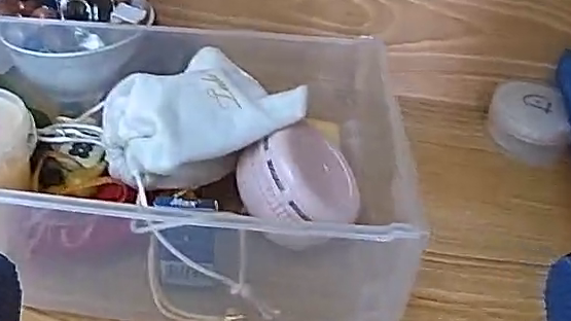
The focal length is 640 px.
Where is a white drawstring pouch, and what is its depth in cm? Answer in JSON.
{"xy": [177, 133], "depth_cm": 28.0}
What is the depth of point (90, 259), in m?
0.242
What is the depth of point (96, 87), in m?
0.389
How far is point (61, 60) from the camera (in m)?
0.374
